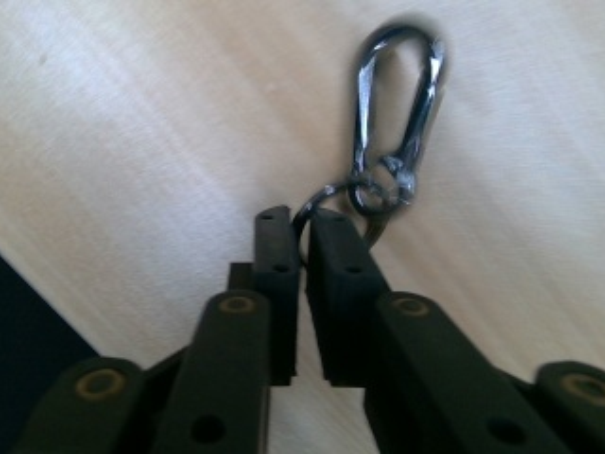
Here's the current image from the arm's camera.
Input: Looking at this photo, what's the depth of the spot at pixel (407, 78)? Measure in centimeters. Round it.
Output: about 11 centimeters
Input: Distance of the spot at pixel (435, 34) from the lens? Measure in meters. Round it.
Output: about 0.11 meters
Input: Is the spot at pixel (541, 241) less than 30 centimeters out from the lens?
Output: yes
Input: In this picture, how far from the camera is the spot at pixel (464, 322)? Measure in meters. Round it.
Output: about 0.13 meters
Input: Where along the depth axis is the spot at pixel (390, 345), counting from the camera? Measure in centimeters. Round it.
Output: about 7 centimeters
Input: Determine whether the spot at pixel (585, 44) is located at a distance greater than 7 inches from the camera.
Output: no
